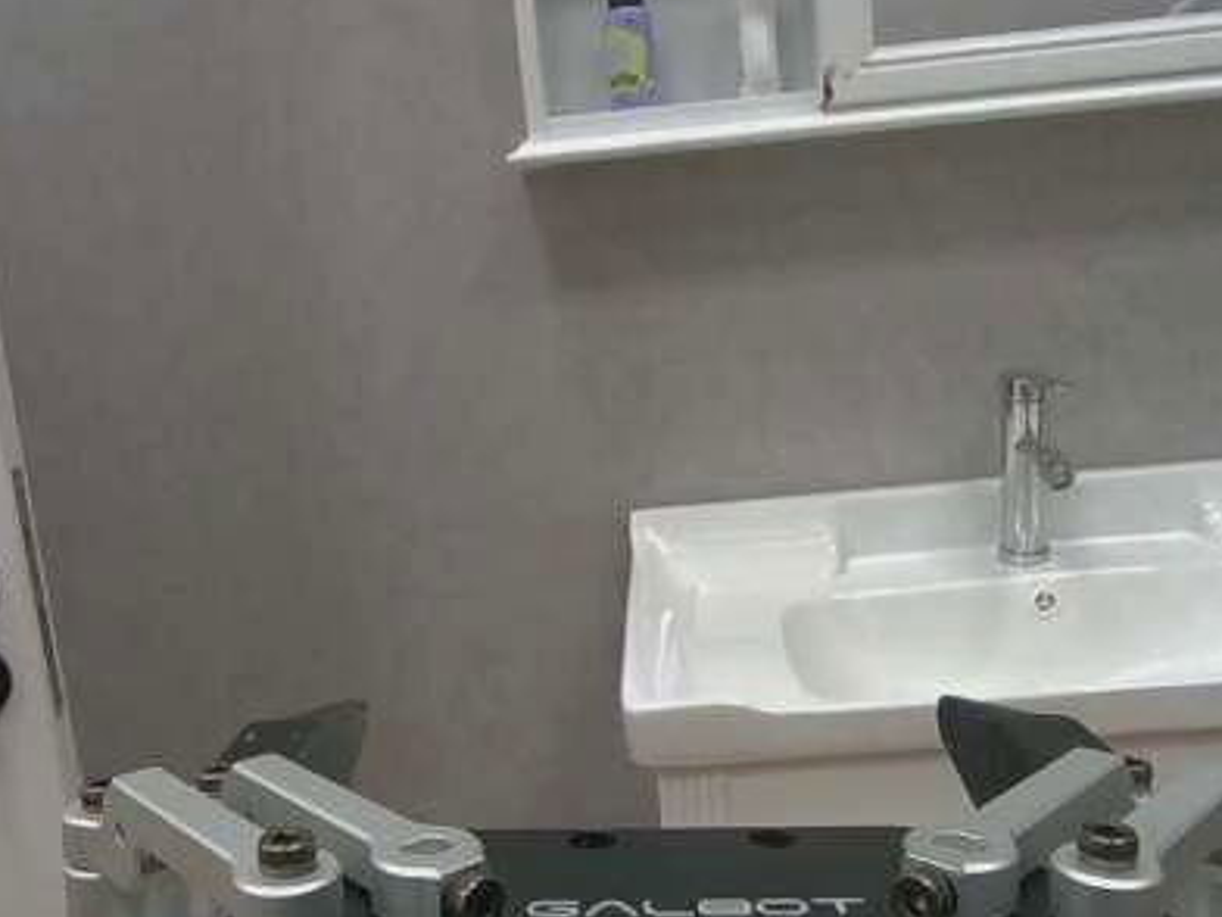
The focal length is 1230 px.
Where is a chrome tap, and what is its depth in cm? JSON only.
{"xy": [1033, 463], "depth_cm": 12.5}
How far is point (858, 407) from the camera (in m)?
0.131
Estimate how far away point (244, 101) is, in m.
0.126
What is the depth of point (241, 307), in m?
0.129
